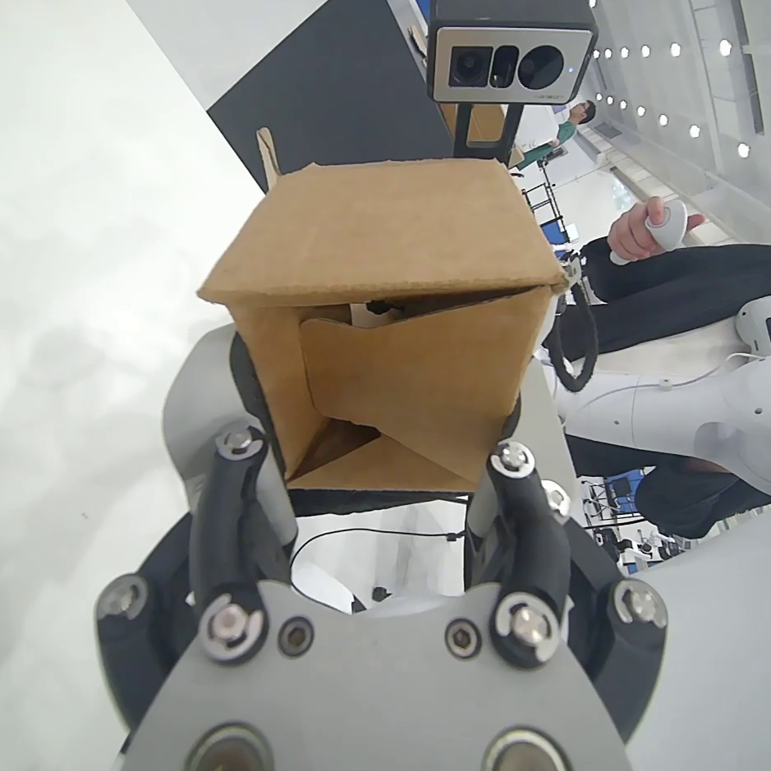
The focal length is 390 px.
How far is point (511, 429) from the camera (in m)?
0.100
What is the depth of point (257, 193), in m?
0.607
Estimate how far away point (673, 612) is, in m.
0.265
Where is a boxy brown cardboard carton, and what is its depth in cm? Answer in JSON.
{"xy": [404, 403], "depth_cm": 11.0}
